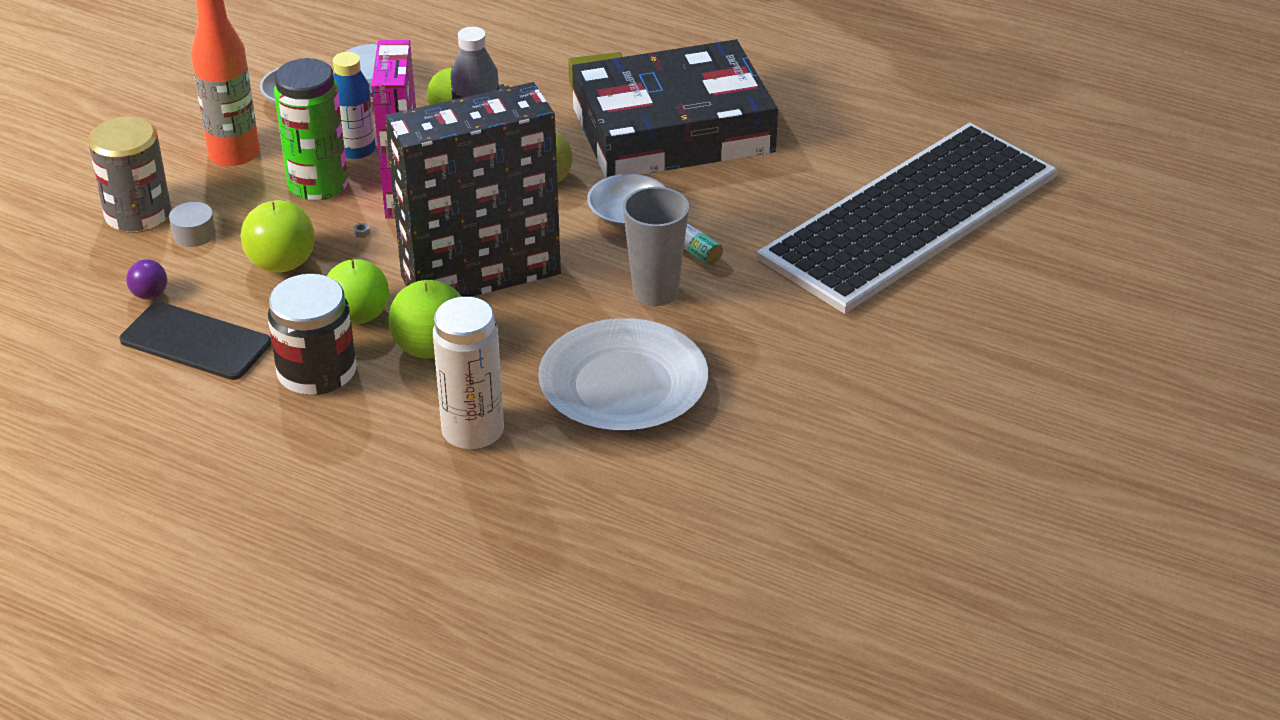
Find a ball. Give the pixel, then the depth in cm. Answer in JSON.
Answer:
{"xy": [146, 279], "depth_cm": 219.6}

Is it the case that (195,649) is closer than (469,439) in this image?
Yes

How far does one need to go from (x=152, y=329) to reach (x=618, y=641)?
2.127 feet

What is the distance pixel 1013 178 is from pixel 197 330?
919 millimetres

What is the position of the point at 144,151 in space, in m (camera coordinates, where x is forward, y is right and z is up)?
(2.253, -0.536, 0.225)

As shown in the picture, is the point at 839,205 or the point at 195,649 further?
the point at 839,205

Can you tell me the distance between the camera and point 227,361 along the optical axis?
213.6cm

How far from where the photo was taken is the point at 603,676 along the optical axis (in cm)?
182.7

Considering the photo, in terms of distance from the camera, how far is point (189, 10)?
2.669m

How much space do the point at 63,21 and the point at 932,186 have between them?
3.707ft

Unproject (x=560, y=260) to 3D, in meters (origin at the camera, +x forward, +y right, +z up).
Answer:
(2.274, -0.087, 0.109)

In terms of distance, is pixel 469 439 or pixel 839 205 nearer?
pixel 469 439

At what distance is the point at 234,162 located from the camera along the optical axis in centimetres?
240.7

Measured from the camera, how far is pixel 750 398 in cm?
210.2

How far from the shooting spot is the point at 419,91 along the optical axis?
8.287ft

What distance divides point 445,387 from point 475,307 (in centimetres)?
8.5

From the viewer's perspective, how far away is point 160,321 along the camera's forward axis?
2.185 meters

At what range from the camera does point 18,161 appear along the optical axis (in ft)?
7.936
